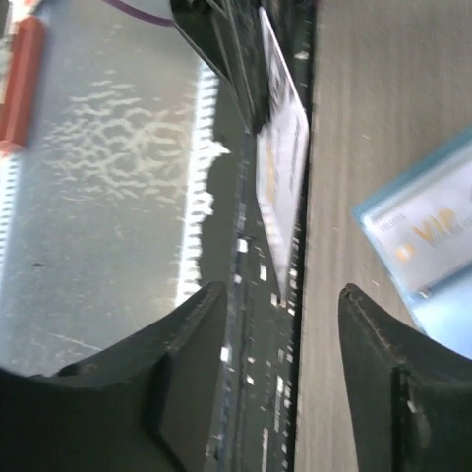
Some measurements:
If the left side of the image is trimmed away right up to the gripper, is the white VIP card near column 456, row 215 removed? no
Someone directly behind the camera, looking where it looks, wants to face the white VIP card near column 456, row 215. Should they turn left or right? right
